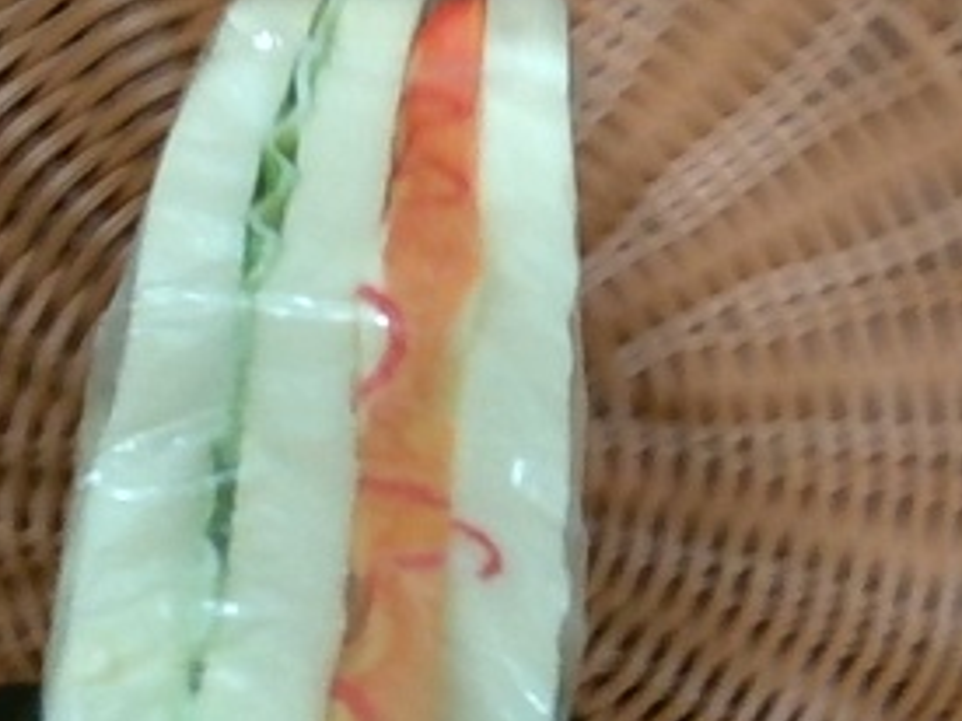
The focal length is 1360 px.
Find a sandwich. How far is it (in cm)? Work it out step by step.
Pixel: (327, 610)
Edges: (68, 522), (577, 616)
Span in the image = √((577 - 68)² + (616 - 522)²) = 518 px
Physical span ≈ 5.3 cm
Depth = focal length · physical span / span in the image = 1360 · 5.3 / 518 = 13.9 cm
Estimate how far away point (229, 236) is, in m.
0.155
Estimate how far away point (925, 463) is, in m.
0.212
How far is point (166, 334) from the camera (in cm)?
14.8
